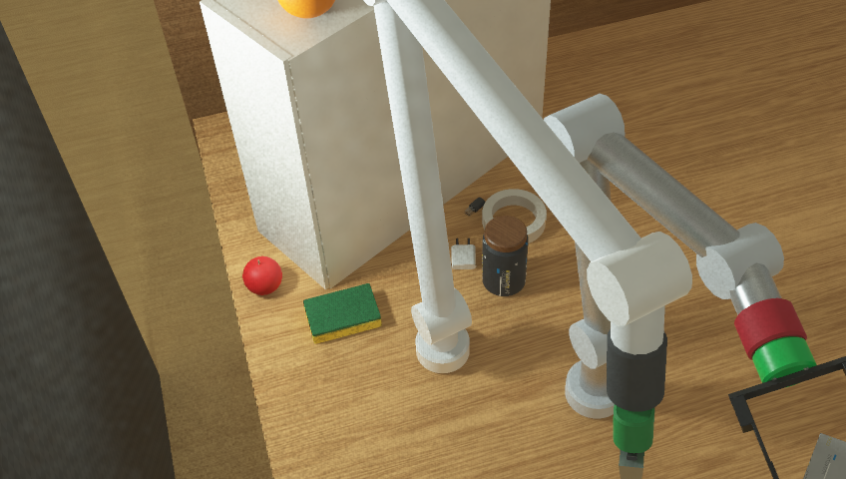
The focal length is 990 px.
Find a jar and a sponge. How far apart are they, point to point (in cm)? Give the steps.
Jar: pixel (505, 255), depth ≈ 149.5 cm
Sponge: pixel (342, 313), depth ≈ 153.6 cm
Difference across the image ≈ 26.5 cm
Depth difference = 153.6 − 149.5 = 4.1 cm
Total distance = √(difference across the image² + depth difference²) = √(26.5² + 4.1²) = 26.8 cm
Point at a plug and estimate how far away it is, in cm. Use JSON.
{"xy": [463, 255], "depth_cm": 161.8}
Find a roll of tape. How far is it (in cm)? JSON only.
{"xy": [521, 201], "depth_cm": 169.2}
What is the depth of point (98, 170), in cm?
291.9
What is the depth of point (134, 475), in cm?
176.7
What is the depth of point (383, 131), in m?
1.47
